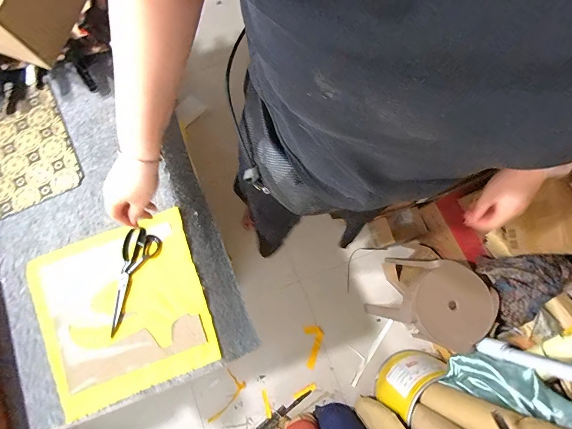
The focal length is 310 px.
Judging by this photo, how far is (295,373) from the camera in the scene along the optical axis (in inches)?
54.28

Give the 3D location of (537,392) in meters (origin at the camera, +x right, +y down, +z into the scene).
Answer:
(0.647, 0.457, 0.805)

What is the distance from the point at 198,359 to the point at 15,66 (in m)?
0.861

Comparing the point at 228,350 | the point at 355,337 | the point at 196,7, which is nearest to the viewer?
the point at 196,7

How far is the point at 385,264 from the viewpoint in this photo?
143.8 centimetres

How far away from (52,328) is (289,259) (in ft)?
2.964

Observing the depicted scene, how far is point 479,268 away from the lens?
43.56 inches

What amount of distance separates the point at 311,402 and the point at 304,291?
47.2 centimetres

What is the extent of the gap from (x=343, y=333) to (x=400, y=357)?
25.5 centimetres

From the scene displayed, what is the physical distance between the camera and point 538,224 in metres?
0.847

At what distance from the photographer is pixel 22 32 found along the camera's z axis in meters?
0.678

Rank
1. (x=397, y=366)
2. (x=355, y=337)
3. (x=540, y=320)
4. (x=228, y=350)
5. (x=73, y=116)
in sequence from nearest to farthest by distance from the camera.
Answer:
(x=228, y=350) → (x=73, y=116) → (x=540, y=320) → (x=397, y=366) → (x=355, y=337)

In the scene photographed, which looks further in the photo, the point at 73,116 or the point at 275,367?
the point at 275,367

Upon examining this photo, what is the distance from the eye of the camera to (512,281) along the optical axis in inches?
39.11

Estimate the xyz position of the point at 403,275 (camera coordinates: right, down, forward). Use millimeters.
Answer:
(507, 266, 1353)

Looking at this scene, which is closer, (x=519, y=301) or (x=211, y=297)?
(x=211, y=297)

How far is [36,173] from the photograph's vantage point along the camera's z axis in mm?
771

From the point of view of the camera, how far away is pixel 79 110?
0.809m

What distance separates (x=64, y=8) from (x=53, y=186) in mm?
431

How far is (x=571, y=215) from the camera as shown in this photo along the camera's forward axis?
30.52 inches

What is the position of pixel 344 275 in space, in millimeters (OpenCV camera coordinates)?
(279, 292, 1485)

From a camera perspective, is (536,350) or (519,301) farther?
(519,301)

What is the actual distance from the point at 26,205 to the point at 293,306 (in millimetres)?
1035
